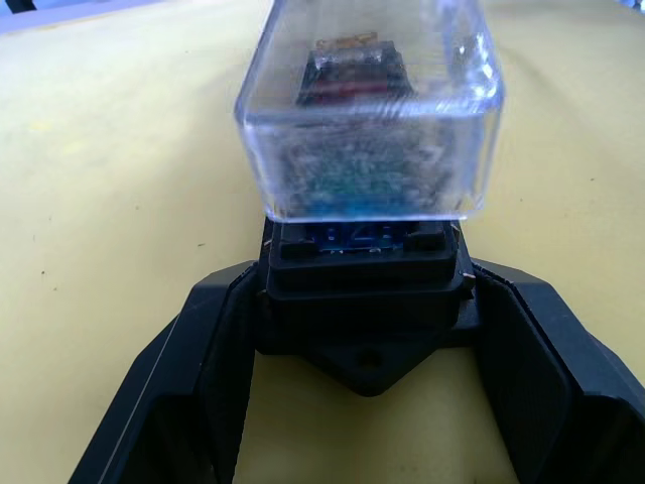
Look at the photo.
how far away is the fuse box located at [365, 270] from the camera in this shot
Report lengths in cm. 7.4
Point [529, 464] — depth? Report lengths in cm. 6.4
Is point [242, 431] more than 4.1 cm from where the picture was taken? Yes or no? yes
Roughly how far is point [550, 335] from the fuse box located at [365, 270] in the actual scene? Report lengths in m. 0.032
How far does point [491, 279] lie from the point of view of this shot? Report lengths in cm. 7.8
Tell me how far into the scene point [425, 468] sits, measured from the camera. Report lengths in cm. 7.4
